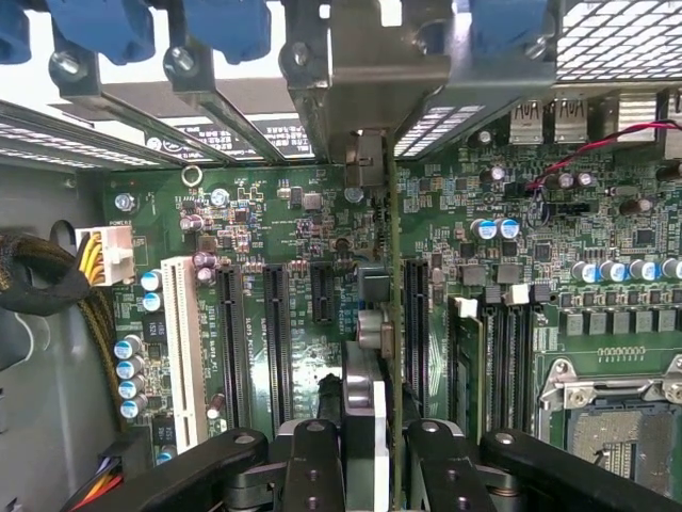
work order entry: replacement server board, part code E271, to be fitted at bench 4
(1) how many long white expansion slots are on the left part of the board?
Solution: just one
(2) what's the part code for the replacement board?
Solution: it's E271
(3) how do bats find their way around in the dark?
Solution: most bats use echolocation, making high-pitched calls and listening for the echoes.
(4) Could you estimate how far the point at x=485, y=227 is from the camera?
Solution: Looks like 17.7 centimetres.
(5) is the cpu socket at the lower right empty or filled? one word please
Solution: empty
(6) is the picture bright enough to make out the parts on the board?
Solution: yes, it's well lit and the board's parts are easy to see.
